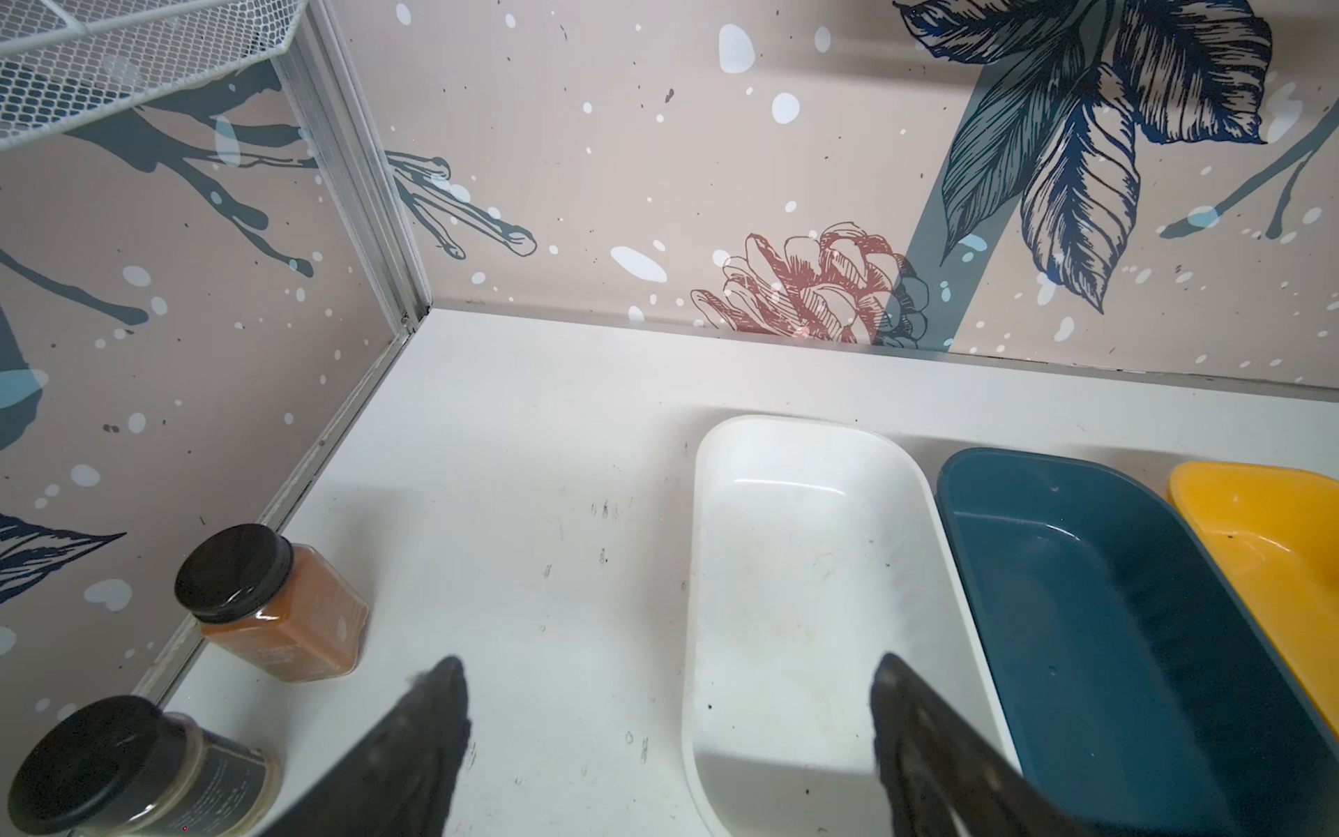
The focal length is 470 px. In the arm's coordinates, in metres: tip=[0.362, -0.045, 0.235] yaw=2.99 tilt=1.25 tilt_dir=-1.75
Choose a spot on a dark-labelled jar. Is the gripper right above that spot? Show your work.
Dark-labelled jar: pixel (127, 771)
Going straight down, the gripper lands at: (639, 818)
Gap right in the image ≈ -0.195 m
Gap up in the image ≈ 0.004 m
Image right, in the arm's axes = (cos(yaw), sin(yaw)) = (cos(2.99), sin(2.99)) = (-0.989, 0.151)
Image up, in the arm's axes = (-sin(yaw), cos(yaw)) = (-0.151, -0.989)
Move = gap right × image right + gap up × image up = -0.195 × (-0.989, 0.151) + 0.004 × (-0.151, -0.989) = (0.192, -0.033) m
Target = tip + move = (0.362, -0.045) + (0.192, -0.033) = (0.554, -0.078) m
Distance to move = √(0.192² + (-0.033)²) = 0.195 m
Lined up (within 0.02 m)? 0.195 ≥ 0.02, so no
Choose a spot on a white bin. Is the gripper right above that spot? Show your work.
White bin: pixel (825, 573)
Going straight down, the gripper lands at: (639, 818)
Gap right in the image ≈ 0.132 m
Gap up in the image ≈ 0.129 m
Image right, in the arm's axes = (cos(yaw), sin(yaw)) = (cos(2.99), sin(2.99)) = (-0.989, 0.151)
Image up, in the arm's axes = (-sin(yaw), cos(yaw)) = (-0.151, -0.989)
Move = gap right × image right + gap up × image up = 0.132 × (-0.989, 0.151) + 0.129 × (-0.151, -0.989) = (-0.150, -0.108) m
Target = tip + move = (0.362, -0.045) + (-0.150, -0.108) = (0.212, -0.153) m
Distance to move = √((-0.150)² + (-0.108)²) = 0.185 m
Lined up (within 0.02 m)? 0.185 ≥ 0.02, so no
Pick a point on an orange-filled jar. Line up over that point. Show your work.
Orange-filled jar: pixel (272, 602)
Going straight down, the gripper lands at: (639, 818)
Gap right in the image ≈ -0.185 m
Gap up in the image ≈ 0.069 m
Image right, in the arm's axes = (cos(yaw), sin(yaw)) = (cos(2.99), sin(2.99)) = (-0.989, 0.151)
Image up, in the arm's axes = (-sin(yaw), cos(yaw)) = (-0.151, -0.989)
Move = gap right × image right + gap up × image up = -0.185 × (-0.989, 0.151) + 0.069 × (-0.151, -0.989) = (0.173, -0.096) m
Target = tip + move = (0.362, -0.045) + (0.173, -0.096) = (0.535, -0.141) m
Distance to move = √(0.173² + (-0.096)²) = 0.198 m
Lined up before moving (within 0.02 m)? 0.198 ≥ 0.02, so no
